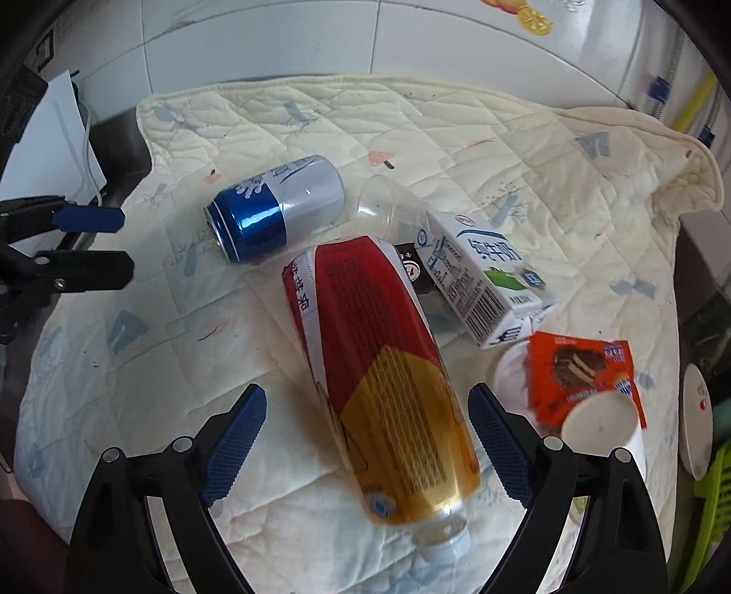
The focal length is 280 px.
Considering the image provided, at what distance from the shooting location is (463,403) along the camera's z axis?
0.580ft

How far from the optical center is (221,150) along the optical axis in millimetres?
301

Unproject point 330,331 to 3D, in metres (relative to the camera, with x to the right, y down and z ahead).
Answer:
(-0.015, 0.014, 0.119)

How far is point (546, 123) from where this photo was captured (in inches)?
9.13

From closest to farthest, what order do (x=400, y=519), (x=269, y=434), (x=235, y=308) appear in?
1. (x=400, y=519)
2. (x=269, y=434)
3. (x=235, y=308)

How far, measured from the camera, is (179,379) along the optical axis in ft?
0.54

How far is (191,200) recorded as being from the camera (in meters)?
0.27

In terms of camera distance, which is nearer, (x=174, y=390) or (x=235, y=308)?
(x=174, y=390)

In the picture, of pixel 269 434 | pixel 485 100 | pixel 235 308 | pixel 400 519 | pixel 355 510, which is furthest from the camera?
pixel 485 100

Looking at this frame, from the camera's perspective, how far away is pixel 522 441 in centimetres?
6.8

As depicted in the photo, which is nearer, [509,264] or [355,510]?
[355,510]

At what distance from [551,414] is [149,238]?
39.4cm

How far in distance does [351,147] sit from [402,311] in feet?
0.82

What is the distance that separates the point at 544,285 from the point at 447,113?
219 millimetres

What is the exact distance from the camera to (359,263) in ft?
0.43

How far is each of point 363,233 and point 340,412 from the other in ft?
0.60

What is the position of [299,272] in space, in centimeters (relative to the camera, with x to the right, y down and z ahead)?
(-3.1, -1.1, 13.0)

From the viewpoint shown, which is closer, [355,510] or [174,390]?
[355,510]

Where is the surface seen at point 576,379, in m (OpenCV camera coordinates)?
(0.154, 0.058, 0.157)

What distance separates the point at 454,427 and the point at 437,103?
309 millimetres

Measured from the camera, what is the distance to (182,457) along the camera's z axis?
59mm

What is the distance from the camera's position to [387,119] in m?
0.27

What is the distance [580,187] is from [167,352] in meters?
0.41
